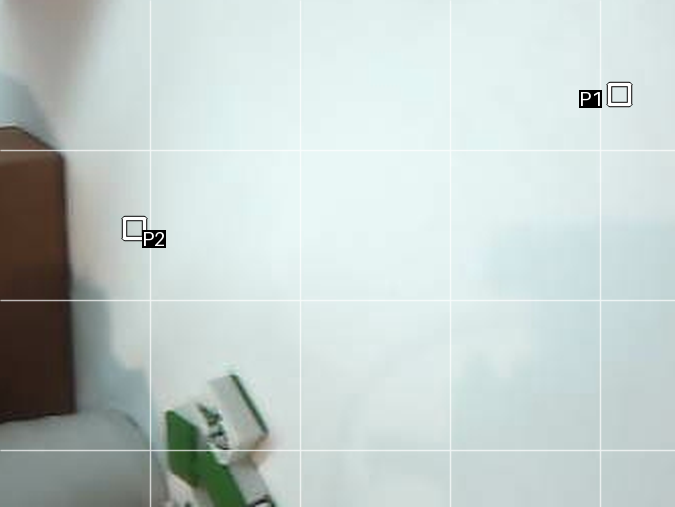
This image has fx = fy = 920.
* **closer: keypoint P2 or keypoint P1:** Keypoint P1
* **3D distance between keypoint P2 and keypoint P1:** 383 mm
